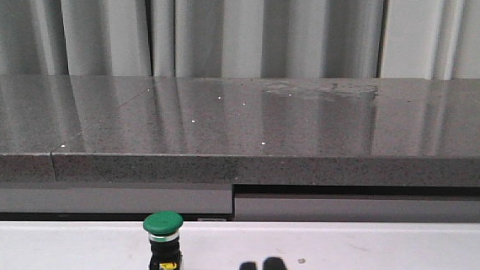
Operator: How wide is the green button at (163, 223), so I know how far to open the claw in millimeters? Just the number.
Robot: 37
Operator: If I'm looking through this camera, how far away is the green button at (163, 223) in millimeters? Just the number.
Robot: 402
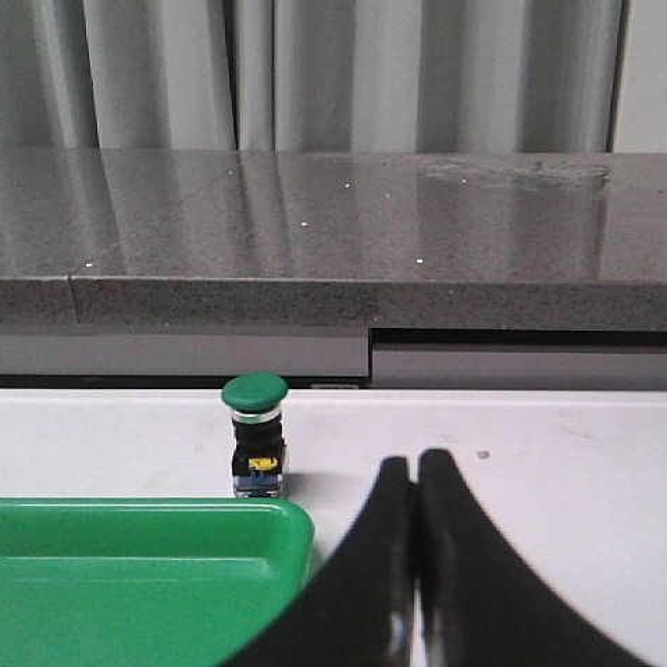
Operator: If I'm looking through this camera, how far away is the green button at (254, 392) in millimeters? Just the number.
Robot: 401
